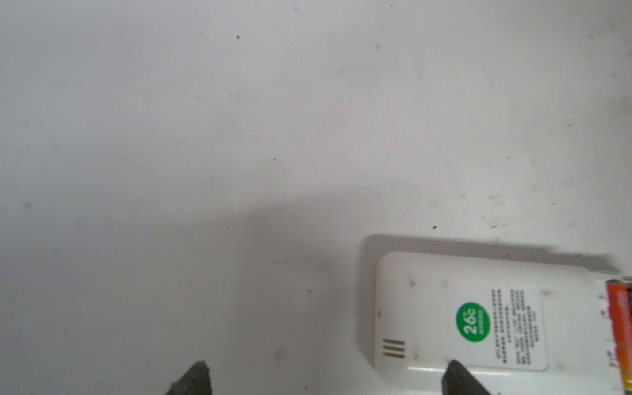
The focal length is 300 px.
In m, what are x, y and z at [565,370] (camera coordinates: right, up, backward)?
(0.106, -0.069, -0.122)

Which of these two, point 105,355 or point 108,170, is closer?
point 105,355

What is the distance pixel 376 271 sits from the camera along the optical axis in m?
0.146

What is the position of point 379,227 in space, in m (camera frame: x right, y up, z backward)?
(0.033, -0.014, -0.152)

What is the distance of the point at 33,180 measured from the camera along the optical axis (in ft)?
0.520

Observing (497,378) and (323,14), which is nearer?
(497,378)

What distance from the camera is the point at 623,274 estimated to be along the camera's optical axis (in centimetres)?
13.8

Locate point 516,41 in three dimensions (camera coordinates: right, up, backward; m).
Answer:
(0.128, 0.092, -0.187)

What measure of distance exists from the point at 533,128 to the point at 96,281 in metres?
0.243

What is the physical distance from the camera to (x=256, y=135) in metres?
0.166

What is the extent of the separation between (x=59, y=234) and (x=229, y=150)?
91 mm

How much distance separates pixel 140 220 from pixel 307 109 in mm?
103

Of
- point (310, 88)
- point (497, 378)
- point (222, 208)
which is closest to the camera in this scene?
point (497, 378)

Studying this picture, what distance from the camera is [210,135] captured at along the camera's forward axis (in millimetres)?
166

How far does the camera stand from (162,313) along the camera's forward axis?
0.141 m

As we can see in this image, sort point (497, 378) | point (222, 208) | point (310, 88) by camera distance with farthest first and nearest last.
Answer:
point (310, 88) > point (222, 208) > point (497, 378)

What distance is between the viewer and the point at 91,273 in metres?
0.145

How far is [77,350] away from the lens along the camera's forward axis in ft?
0.447

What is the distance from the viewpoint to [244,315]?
14.1 cm

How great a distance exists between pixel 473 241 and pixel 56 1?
0.917 ft

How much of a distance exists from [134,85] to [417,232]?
0.576 feet

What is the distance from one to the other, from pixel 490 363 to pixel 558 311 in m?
0.040

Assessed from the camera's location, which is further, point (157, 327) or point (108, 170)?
point (108, 170)
